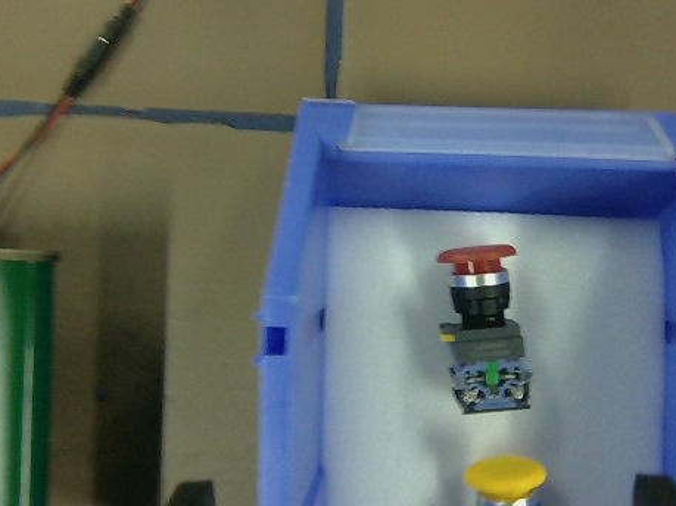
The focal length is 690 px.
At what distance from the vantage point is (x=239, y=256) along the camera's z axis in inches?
15.36

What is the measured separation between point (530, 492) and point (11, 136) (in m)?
0.341

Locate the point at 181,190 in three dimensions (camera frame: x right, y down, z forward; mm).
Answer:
(-88, -36, 393)

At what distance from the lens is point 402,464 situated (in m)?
0.352

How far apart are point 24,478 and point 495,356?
0.226 m

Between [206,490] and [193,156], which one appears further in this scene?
[193,156]

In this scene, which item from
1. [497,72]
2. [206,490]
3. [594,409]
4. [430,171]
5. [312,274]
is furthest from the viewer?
[497,72]

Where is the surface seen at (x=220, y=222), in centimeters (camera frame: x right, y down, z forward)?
(-6.7, -1.7, 39.1)

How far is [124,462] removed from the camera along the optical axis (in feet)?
1.286

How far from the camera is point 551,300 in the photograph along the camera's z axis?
349mm

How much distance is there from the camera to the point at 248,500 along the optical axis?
38.8 centimetres

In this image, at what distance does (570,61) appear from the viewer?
0.378 metres

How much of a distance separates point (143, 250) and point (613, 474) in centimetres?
28.0

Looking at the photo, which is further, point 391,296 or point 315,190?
point 391,296

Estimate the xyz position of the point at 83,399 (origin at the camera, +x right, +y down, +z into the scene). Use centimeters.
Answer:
(-14.3, 8.3, 39.4)

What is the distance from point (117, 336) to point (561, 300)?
245mm

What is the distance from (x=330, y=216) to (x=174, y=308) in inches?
4.24

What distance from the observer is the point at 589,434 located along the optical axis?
345 mm

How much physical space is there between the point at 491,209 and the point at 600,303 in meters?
0.074

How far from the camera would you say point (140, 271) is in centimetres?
39.4

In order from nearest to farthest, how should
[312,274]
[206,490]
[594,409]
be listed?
[206,490] < [312,274] < [594,409]

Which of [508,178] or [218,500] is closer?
[508,178]

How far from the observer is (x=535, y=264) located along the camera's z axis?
0.351 m
